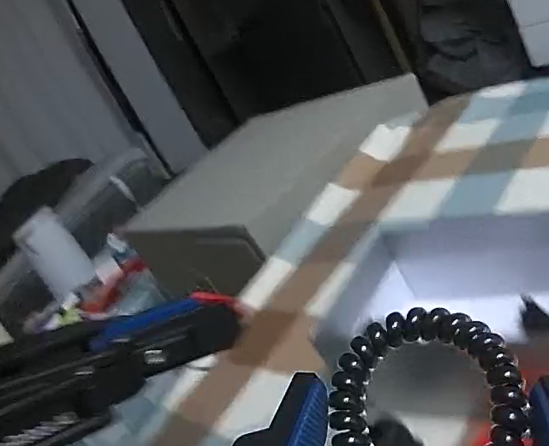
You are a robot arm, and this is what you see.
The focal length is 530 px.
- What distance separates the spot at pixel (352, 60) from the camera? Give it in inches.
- About 81 in
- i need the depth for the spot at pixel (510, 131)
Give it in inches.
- About 20 in
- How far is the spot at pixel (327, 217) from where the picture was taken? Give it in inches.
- About 22 in
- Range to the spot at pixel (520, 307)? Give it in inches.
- About 12 in
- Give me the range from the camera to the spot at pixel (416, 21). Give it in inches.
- About 84 in
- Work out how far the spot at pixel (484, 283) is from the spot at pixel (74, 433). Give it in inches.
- About 10 in
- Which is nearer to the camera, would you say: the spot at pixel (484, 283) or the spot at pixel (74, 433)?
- The spot at pixel (74, 433)
